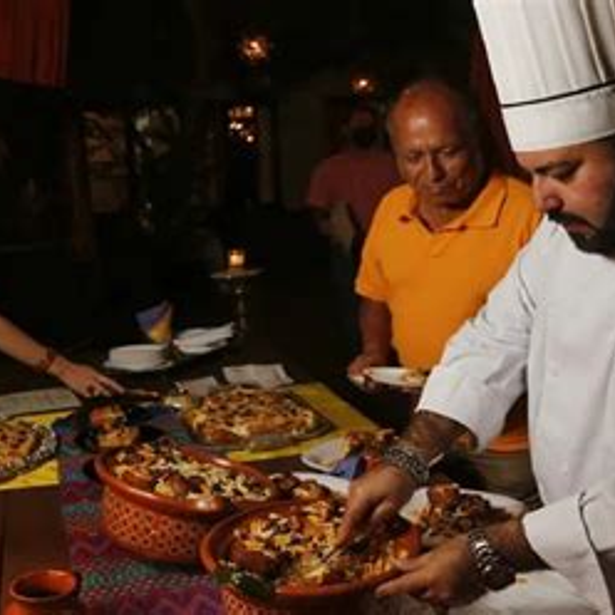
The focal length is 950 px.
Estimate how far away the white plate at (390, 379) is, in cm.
267.4
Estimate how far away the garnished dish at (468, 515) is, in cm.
192.1
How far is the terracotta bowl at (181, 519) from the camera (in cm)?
179.1
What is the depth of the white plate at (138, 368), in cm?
328.7
